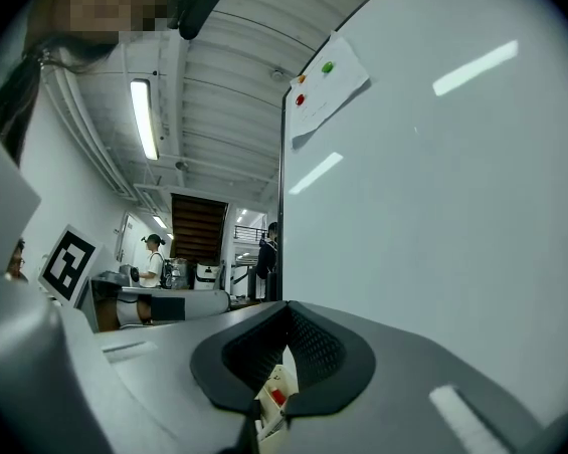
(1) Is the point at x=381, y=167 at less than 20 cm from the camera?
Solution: yes
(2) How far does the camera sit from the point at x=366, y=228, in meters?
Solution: roughly 0.124 m
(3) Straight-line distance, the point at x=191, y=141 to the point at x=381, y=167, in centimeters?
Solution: roughly 235.9 cm
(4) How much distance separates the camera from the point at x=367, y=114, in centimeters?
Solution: roughly 13.2 cm
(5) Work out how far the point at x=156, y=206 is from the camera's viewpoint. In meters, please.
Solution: roughly 2.878 m
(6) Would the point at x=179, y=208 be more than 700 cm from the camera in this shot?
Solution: no
